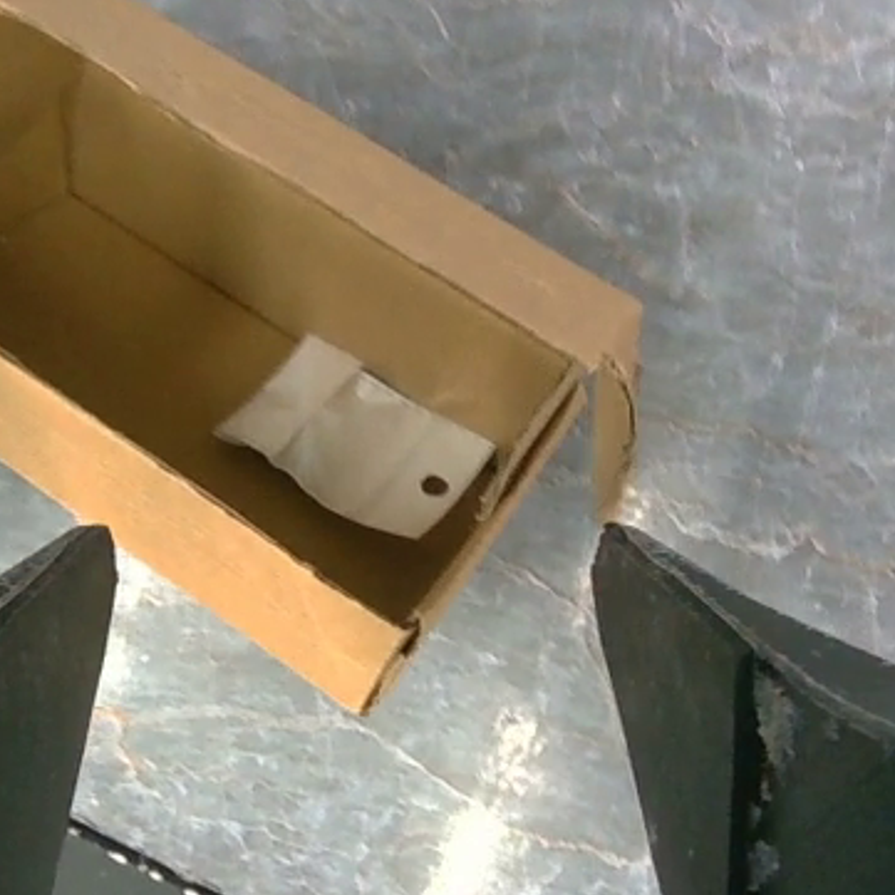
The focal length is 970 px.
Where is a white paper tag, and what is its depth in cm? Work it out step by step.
Pixel: (378, 459)
Edges: (262, 384), (454, 503)
Span in the image = sqrt((454 - 262)^2 + (503 - 384)^2) = 226 px
Actual span ≈ 6.5 cm
Depth = focal length * actual span / span in the image = 970 * 6.5 / 226 = 27.9 cm
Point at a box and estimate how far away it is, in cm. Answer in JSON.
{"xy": [112, 229], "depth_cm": 30.6}
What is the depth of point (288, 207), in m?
0.28
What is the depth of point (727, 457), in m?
0.29
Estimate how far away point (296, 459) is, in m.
0.27
